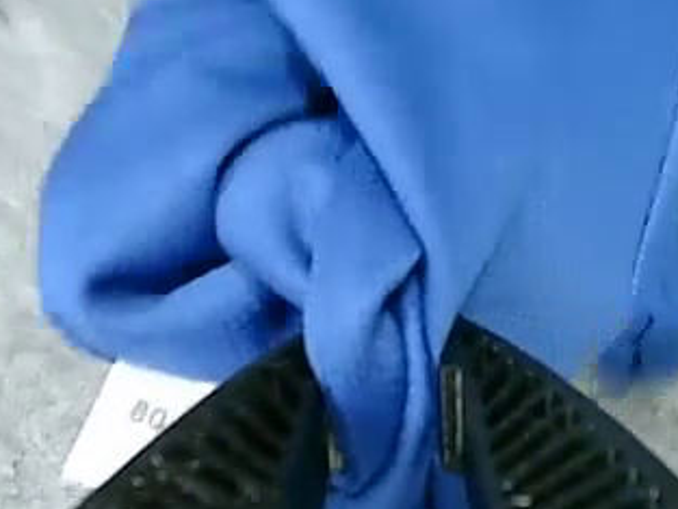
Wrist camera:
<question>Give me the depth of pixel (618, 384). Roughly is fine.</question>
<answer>223mm</answer>
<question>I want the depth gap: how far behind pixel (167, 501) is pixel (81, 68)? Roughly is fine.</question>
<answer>167mm</answer>
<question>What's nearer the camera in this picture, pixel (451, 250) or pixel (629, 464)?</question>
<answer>Pixel (629, 464)</answer>
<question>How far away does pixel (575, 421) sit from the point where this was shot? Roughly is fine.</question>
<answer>110mm</answer>
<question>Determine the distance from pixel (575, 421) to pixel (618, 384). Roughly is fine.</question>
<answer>120mm</answer>
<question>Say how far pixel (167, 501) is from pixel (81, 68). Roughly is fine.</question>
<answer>190mm</answer>
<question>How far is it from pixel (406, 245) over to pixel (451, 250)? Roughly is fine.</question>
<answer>7mm</answer>
